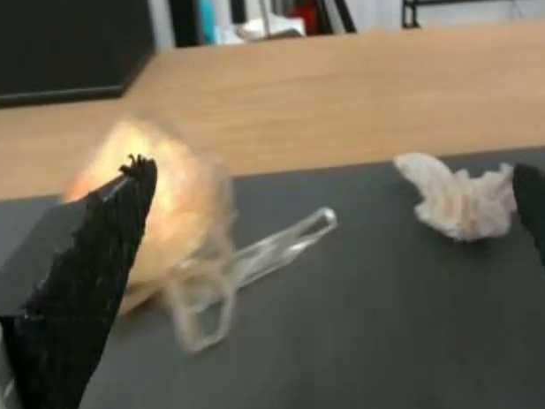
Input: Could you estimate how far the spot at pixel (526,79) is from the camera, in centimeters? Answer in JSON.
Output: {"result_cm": 36.6}
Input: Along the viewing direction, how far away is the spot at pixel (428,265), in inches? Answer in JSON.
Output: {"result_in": 8.4}
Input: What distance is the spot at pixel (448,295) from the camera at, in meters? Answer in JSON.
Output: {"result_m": 0.198}
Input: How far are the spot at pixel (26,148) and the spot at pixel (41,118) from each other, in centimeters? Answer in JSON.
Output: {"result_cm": 4.7}
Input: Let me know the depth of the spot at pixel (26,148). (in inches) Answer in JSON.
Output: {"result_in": 14.2}
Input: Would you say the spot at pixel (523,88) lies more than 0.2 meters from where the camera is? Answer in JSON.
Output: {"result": true}
